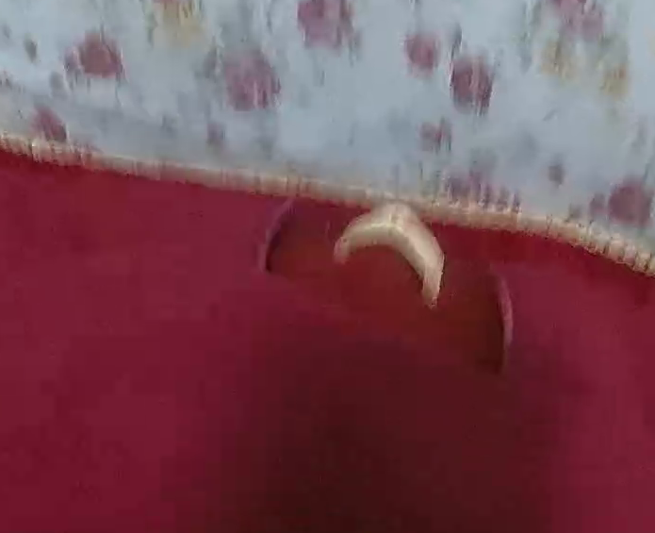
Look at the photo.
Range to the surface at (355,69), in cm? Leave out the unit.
25.0
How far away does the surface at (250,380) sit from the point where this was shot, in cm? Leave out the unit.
14.1
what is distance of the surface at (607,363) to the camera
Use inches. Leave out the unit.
6.9
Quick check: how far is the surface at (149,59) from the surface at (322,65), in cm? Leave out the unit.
8.1
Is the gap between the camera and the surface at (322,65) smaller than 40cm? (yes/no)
Yes
